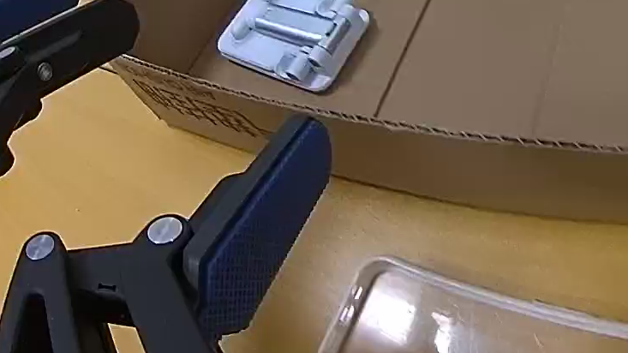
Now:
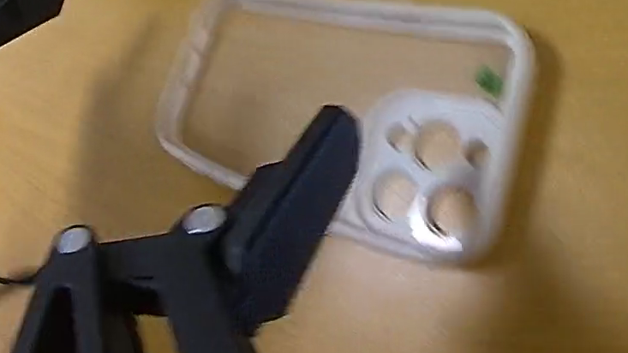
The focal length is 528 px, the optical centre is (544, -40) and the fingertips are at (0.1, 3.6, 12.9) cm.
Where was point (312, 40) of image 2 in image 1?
[476, 317]
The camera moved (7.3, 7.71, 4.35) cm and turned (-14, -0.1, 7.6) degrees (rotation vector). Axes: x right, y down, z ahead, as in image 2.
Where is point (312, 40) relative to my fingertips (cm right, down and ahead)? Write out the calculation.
Match in image 1: (476, 317)
Lens distortion: too large to triangulate
Estimated depth ≈ 17.3 cm
Right of the camera ≈ -8.2 cm
Down from the camera ≈ 2.9 cm
Offset = (right, down, depth) - fingertips = (-8.2, 2.9, 17.3) - (0.1, 3.6, 12.9) = (-8.3, -0.7, 4.4) cm
Would the fingertips close on that exact spot? no
